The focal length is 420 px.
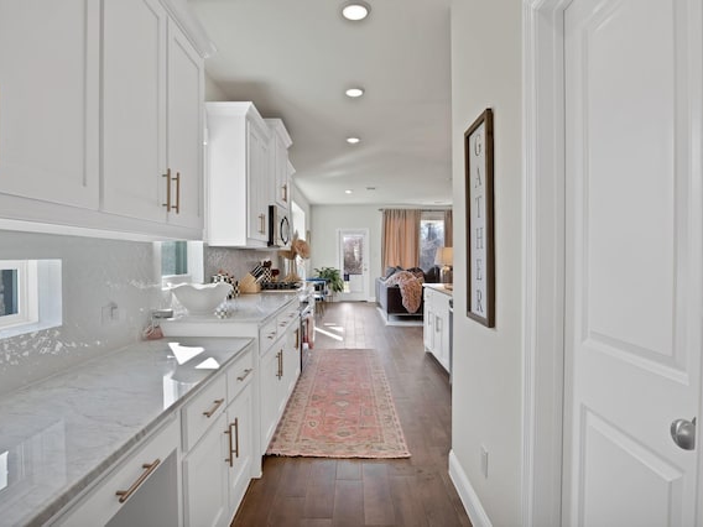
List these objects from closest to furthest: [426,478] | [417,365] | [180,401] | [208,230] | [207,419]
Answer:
[180,401], [207,419], [426,478], [208,230], [417,365]

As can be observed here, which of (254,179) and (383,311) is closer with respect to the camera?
(254,179)

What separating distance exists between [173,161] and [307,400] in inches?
94.9

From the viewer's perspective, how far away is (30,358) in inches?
52.6

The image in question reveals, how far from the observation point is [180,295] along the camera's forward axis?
234 cm

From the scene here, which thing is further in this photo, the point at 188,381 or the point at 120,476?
the point at 188,381

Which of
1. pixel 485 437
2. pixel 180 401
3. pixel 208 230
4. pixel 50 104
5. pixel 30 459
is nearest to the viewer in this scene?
pixel 30 459

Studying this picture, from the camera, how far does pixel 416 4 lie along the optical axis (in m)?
2.35

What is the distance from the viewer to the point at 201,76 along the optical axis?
2.06 meters

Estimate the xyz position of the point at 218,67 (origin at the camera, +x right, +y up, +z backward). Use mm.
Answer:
(-1003, 1478, -3124)

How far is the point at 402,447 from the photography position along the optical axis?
8.84 feet

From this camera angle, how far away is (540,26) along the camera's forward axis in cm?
131

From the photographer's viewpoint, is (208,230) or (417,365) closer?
(208,230)

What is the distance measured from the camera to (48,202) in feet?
3.34

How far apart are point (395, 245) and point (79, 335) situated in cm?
956

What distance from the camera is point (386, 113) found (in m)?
4.15

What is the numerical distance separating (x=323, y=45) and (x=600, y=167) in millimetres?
2233

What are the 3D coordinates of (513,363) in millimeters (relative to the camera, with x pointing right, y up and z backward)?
(577, -356, -1499)

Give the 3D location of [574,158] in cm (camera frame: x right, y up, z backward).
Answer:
(66, 31, -125)

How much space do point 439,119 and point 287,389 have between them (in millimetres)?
3061

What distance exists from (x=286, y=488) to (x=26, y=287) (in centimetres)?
158

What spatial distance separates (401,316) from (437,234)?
4.26 metres

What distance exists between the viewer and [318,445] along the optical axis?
106 inches
